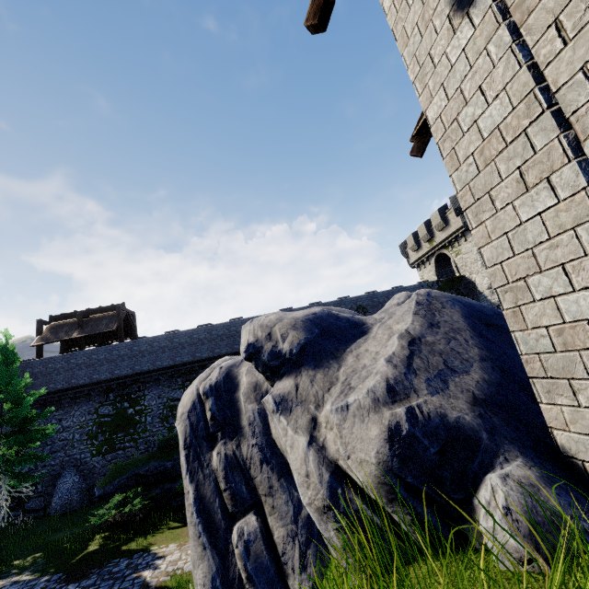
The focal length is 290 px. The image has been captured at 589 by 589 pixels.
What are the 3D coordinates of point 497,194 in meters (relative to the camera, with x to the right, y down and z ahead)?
(1.59, -0.78, 2.31)

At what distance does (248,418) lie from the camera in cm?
443

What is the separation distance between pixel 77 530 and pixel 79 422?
8767mm

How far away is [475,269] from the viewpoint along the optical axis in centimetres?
2602

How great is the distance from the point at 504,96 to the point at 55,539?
2207 centimetres

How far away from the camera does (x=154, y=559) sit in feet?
34.3

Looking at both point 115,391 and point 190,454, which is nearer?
point 190,454

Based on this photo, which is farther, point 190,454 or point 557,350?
point 190,454

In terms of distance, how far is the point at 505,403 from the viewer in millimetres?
2602

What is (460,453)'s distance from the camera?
218cm

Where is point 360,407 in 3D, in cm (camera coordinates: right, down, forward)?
(58, 99, 259)

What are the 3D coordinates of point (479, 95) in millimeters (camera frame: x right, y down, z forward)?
(1446, -1554, 2297)

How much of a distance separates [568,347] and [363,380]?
5.11 feet

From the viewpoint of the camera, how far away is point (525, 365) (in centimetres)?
235

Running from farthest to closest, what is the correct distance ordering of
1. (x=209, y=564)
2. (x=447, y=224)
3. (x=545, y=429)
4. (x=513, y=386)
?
(x=447, y=224)
(x=209, y=564)
(x=513, y=386)
(x=545, y=429)

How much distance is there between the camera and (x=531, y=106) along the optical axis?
194cm

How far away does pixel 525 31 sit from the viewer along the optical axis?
6.36 feet

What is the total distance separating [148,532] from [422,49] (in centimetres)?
1796

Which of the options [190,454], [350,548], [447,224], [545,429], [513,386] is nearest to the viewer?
[350,548]

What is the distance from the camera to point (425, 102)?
2.90m

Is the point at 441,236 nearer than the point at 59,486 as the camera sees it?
No

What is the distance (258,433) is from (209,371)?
1.83 m

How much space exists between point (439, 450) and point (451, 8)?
11.5 feet
